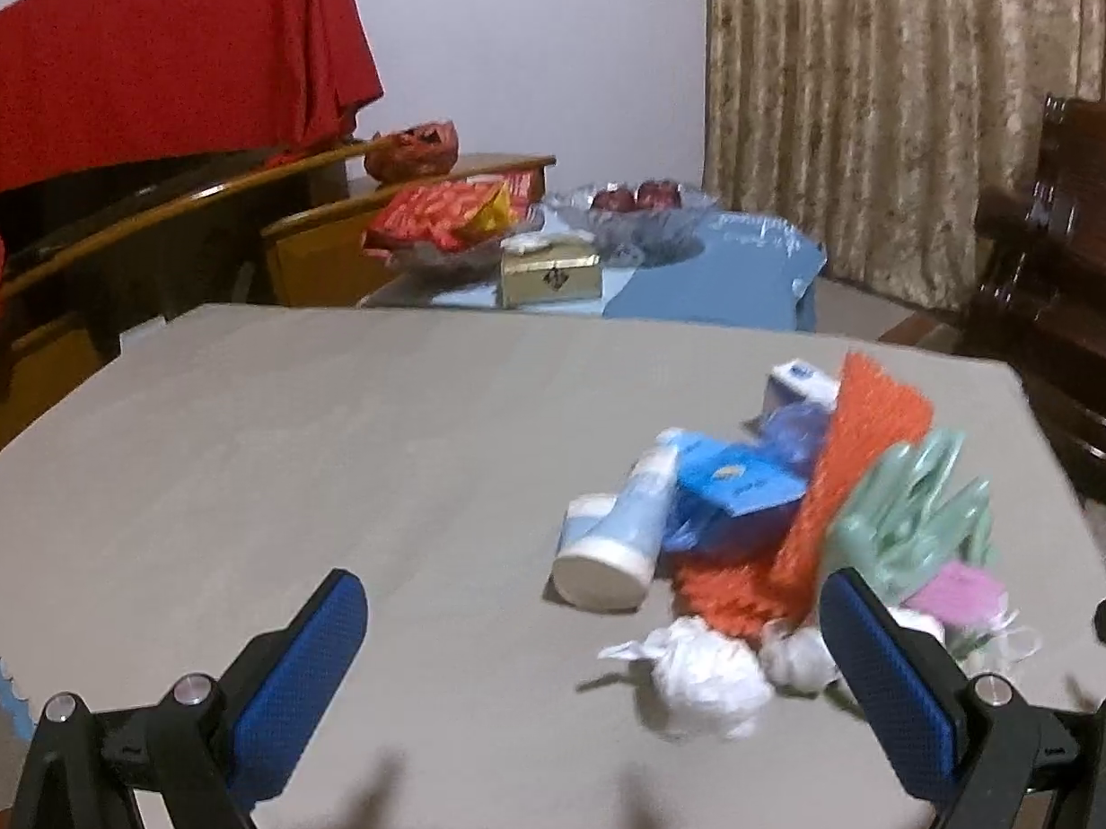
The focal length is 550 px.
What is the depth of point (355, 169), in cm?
147.4
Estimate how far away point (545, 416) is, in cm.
44.3
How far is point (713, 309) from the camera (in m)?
0.615
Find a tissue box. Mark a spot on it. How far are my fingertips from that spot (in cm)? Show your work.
Where the fingertips would meet: pixel (596, 569), depth ≈ 13.1 cm
Tissue box: pixel (543, 266), depth ≈ 61.4 cm
Ahead = object depth - fingertip depth = 61.4 - 13.1 = 48.3 cm
Right of the fingertips ≈ -6.1 cm
Down from the fingertips ≈ -21.7 cm
Distance = √(ahead² + right² + down²) = √(48.3² + (-6.1)² + (-21.7)²) = 53.3 cm
